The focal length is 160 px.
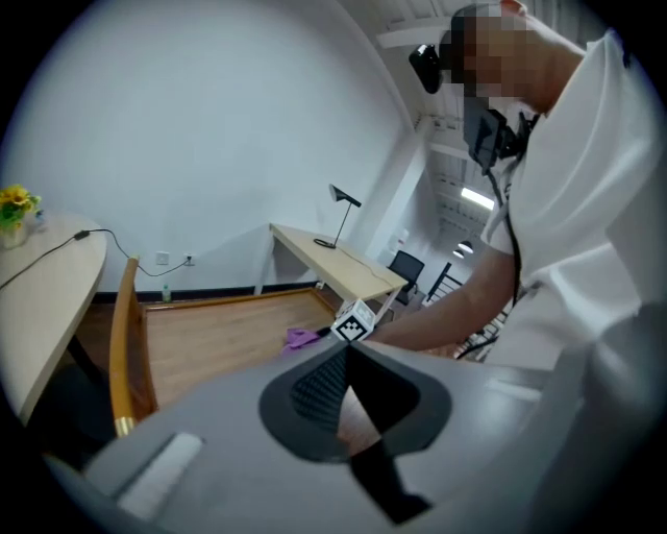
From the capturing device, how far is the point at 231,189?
869 mm

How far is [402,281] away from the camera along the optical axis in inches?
54.01

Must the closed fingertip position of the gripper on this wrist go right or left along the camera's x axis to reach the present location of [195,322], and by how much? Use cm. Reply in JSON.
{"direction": "left", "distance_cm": 37.6}

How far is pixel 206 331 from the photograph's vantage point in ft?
1.029

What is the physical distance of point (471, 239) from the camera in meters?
4.471

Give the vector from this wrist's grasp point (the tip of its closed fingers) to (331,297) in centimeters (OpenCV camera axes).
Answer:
(-8.4, 39.0, 189.0)

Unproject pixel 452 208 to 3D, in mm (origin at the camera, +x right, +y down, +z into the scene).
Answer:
(3838, -1852, 4433)

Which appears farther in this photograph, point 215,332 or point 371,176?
point 371,176

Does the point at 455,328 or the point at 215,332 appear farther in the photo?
the point at 215,332

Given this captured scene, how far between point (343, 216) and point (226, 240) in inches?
47.76

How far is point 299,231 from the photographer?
1.375m

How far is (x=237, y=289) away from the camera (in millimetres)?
1264

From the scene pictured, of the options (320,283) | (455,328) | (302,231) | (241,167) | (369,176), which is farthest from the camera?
(320,283)

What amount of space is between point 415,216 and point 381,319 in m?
2.694

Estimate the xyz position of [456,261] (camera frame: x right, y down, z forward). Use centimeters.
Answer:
(422.0, -7.6, 482.1)

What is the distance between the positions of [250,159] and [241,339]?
1061mm

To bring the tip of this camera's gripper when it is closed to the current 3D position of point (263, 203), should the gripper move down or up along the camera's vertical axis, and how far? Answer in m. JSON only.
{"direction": "up", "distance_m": 0.499}

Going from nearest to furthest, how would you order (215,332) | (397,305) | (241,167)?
(215,332)
(241,167)
(397,305)

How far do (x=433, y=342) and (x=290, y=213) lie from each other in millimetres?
1310

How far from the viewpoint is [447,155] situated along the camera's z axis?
2.231m

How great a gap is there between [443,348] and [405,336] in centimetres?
260.5

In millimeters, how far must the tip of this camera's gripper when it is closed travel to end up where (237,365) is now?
344

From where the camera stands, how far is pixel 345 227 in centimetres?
190.1

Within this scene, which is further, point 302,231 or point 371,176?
point 371,176

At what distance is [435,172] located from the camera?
3052 millimetres

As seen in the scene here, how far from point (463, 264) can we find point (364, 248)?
189.87 inches

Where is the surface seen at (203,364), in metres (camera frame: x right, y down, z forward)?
(-0.287, 0.217, 0.242)
